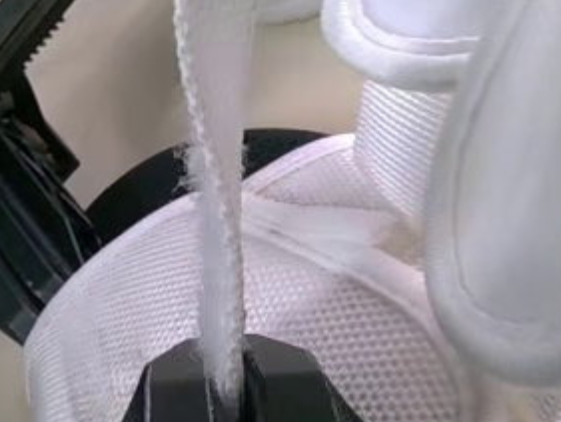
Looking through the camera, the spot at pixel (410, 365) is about 10.1 cm away.
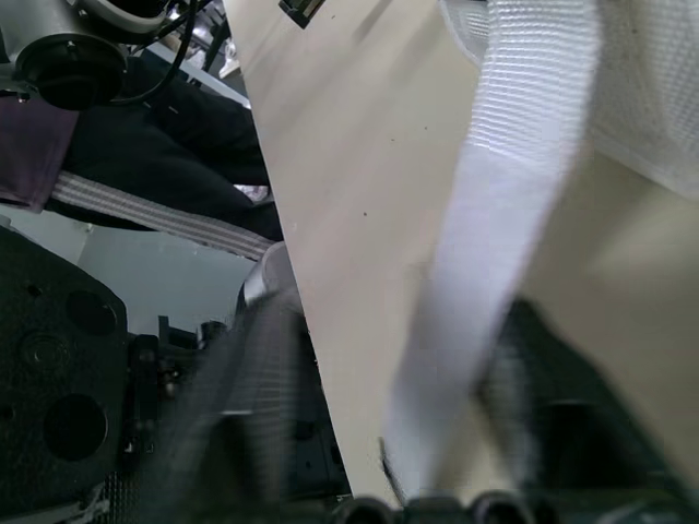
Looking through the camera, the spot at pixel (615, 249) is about 9.6 cm away.
